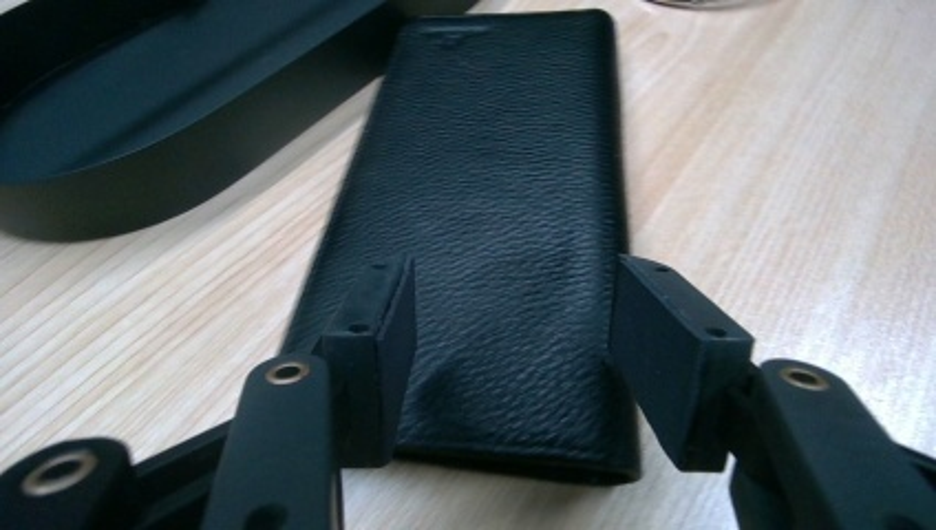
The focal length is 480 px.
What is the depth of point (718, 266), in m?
0.148
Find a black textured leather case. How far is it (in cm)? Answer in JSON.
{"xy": [482, 188], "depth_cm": 15.3}
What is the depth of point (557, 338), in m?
0.123
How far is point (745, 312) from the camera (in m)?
0.139
